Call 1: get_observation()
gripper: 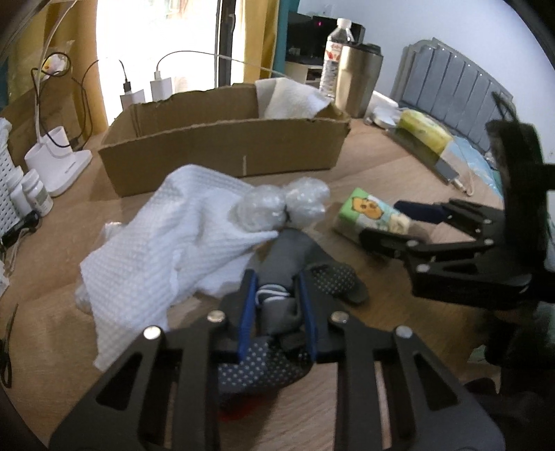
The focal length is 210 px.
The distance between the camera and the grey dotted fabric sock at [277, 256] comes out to 5 in.
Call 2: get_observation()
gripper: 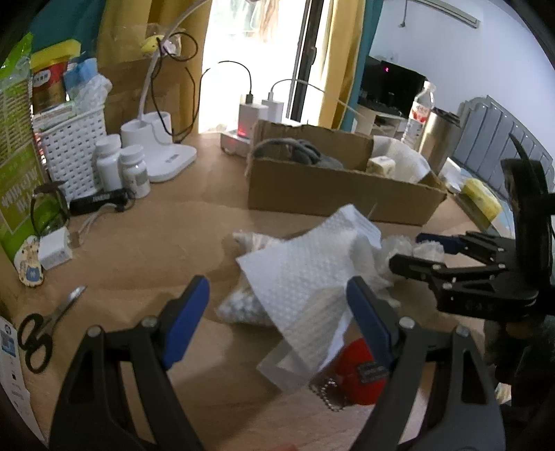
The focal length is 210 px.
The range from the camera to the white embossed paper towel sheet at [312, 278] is 5 in.
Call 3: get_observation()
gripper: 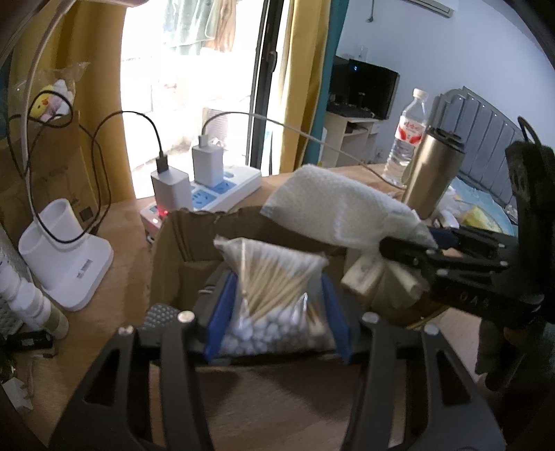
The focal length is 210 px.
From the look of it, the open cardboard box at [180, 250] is 8 in from the camera.
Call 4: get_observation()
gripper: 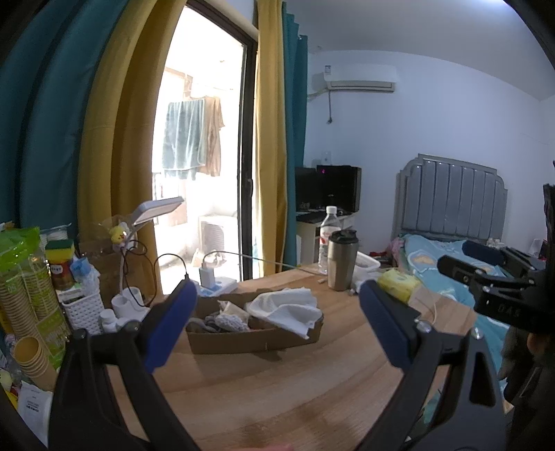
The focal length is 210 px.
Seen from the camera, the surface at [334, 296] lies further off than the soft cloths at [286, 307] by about 8 in.
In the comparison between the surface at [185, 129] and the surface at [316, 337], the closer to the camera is the surface at [316, 337].
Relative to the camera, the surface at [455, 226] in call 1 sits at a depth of 6 in.
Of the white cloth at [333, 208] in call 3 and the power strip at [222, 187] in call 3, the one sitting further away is the power strip.
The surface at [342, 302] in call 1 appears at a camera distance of 6 in.
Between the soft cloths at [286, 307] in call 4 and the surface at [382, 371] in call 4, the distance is 9 in.
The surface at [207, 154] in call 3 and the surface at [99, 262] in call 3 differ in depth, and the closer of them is the surface at [99, 262] in call 3.
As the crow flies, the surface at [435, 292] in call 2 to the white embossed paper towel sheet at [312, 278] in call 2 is 4 in.
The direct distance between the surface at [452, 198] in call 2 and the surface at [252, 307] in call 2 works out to 19 in.
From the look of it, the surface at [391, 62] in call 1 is 52 in from the camera.
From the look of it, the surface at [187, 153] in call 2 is 12 in from the camera.
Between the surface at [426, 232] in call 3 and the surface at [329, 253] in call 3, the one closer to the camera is the surface at [426, 232] in call 3.
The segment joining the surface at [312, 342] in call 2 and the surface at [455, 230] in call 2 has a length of 13 in.
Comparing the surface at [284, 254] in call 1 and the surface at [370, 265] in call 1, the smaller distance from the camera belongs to the surface at [284, 254] in call 1.
